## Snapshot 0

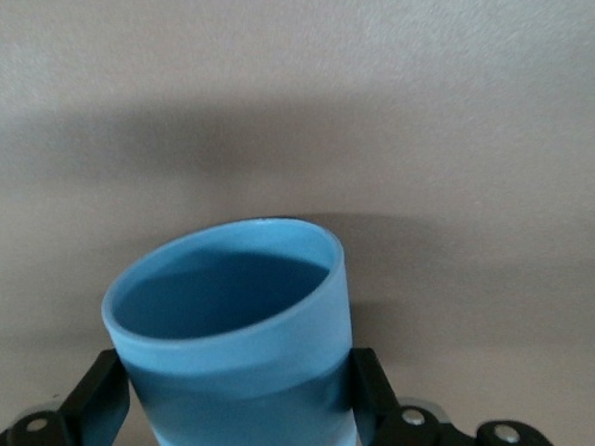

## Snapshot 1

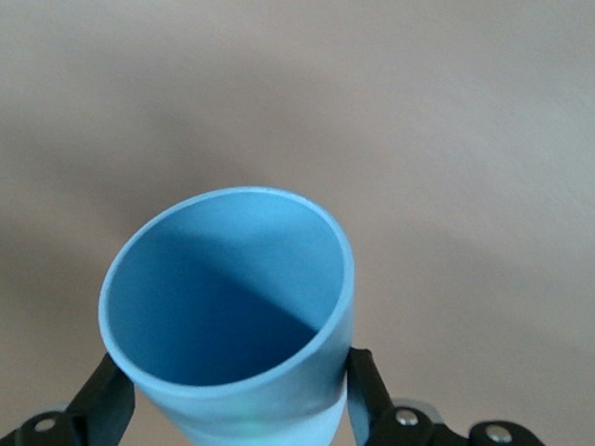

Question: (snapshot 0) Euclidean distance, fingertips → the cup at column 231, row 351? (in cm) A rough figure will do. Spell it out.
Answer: five centimetres

